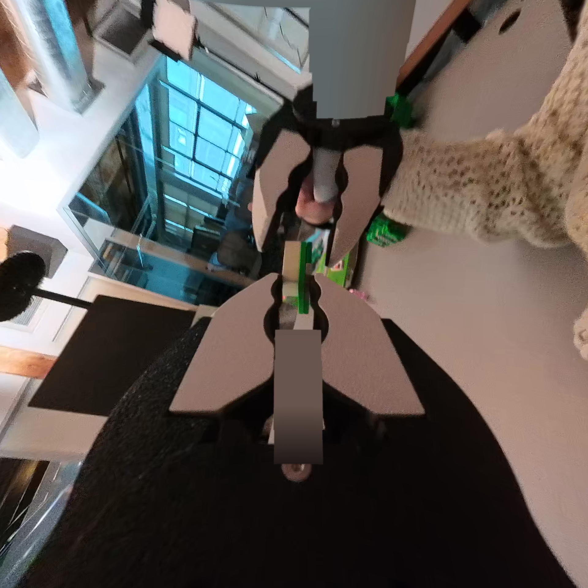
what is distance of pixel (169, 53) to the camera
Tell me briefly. The camera is separated from pixel (169, 53) by 153.8 cm.
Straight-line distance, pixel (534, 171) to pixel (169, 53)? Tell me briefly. Pixel (169, 53) lies at a distance from pixel (534, 171) of about 215.0 cm.
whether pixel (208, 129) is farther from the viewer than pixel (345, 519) yes
